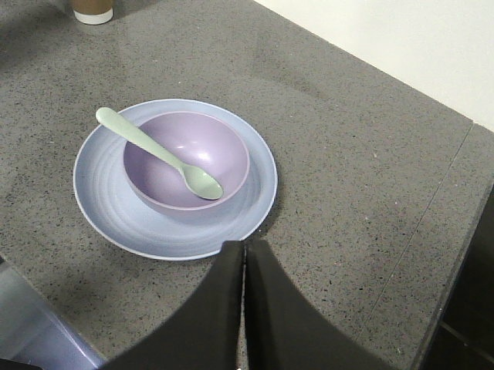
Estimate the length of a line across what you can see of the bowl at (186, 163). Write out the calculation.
Actual size ≈ 12.6 cm
Opposite edges: (123, 163), (248, 163)
Size in the image = 248 - 123 = 125 px
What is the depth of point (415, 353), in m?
0.363
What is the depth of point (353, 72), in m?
0.634
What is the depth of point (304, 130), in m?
0.529
